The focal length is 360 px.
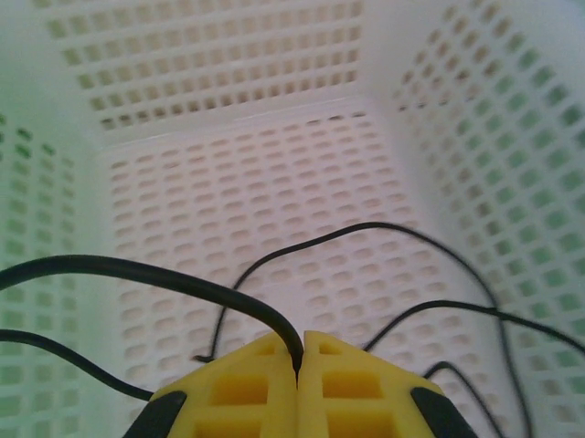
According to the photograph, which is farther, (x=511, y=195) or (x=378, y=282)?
(x=378, y=282)

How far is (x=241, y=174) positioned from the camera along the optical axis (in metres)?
0.218

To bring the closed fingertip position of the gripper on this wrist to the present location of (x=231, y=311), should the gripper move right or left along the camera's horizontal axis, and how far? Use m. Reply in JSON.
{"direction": "left", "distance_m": 0.033}

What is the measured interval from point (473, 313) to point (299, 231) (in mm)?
99

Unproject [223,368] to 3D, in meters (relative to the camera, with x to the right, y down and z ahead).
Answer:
(-0.014, 0.030, 0.073)

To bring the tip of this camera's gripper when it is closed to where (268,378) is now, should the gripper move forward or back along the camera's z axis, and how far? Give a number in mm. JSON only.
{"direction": "back", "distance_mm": 23}

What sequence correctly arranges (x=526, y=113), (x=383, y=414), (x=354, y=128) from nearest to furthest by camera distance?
(x=383, y=414)
(x=526, y=113)
(x=354, y=128)

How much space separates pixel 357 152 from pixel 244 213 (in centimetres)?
8.0

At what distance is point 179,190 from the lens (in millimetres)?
213

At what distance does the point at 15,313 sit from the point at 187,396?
0.121m

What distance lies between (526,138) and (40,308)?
0.723 ft

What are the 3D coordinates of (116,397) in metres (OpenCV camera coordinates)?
(-0.082, 0.083, 0.165)

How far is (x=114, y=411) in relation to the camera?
163 millimetres

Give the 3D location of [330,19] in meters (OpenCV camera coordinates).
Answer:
(0.021, -0.113, 0.203)

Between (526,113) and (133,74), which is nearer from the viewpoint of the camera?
(526,113)

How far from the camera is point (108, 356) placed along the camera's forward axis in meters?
0.172

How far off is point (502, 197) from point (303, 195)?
10.3 cm

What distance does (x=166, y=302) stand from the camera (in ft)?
0.607

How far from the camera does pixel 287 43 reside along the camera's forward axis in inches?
8.21

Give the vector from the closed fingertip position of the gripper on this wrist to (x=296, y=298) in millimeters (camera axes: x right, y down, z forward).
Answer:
(0, 7, 93)

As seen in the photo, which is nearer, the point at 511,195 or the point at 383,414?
the point at 383,414

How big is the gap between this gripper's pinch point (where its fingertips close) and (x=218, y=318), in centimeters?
9.8

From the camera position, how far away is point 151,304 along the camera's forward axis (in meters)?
0.184

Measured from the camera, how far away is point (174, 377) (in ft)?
0.558

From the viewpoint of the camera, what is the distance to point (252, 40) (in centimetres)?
20.2

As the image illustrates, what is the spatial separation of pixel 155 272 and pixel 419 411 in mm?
50

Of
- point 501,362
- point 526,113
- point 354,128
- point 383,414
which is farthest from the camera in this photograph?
point 354,128
